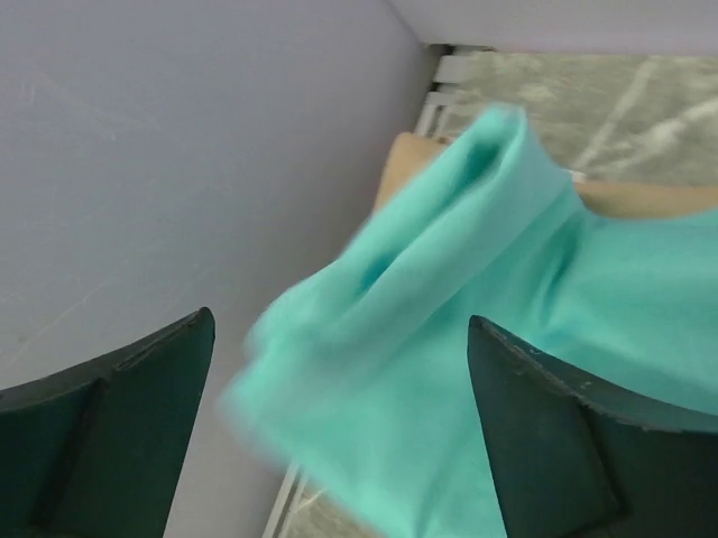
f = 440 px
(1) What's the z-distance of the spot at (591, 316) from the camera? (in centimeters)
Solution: 20.1
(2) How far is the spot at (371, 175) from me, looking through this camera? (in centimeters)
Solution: 36.1
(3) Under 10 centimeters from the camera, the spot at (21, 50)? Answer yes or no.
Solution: no
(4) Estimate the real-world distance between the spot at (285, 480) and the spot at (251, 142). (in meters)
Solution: 0.269
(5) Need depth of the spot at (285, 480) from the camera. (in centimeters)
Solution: 36.2
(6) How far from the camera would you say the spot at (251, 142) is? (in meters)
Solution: 0.275
